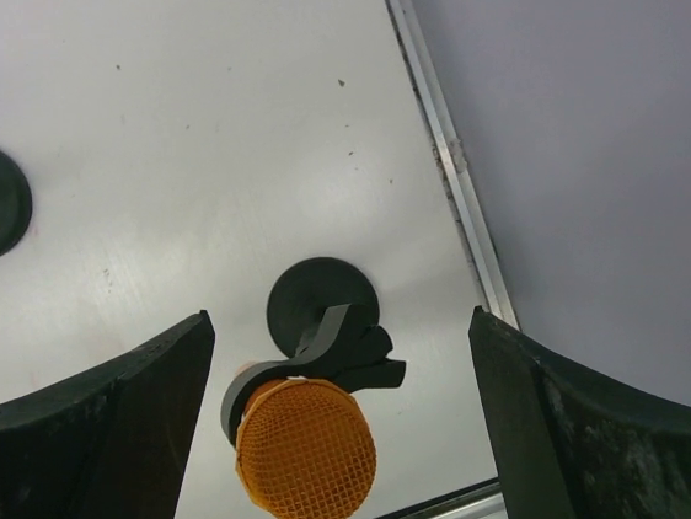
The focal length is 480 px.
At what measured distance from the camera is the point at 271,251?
1.575ft

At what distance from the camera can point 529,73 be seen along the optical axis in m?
0.323

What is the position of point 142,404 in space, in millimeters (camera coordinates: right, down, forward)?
(-42, 30, 101)

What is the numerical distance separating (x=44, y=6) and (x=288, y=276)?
1.133 ft

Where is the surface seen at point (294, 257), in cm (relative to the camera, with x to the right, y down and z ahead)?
(-5.0, -0.2, 48.0)

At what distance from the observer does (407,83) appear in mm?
470

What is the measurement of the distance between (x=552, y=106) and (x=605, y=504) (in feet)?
0.969

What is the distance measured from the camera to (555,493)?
0.274ft

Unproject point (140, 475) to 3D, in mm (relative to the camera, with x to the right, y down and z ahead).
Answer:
(-42, 44, 100)

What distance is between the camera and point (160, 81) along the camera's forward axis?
1.538ft

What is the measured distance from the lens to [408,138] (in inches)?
18.67

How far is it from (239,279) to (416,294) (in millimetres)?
177

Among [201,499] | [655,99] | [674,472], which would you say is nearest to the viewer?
[674,472]

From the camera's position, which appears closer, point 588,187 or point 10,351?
point 588,187

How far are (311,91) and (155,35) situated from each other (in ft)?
0.521

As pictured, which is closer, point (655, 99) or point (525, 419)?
point (525, 419)

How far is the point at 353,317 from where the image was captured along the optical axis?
0.270m

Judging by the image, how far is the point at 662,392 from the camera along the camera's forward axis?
30.0cm

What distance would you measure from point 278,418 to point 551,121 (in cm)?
26.5

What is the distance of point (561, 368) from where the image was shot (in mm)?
94

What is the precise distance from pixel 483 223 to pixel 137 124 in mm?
358

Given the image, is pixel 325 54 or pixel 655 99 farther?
pixel 325 54

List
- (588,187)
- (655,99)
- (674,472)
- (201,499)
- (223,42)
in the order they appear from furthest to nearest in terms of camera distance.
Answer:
(201,499)
(223,42)
(588,187)
(655,99)
(674,472)
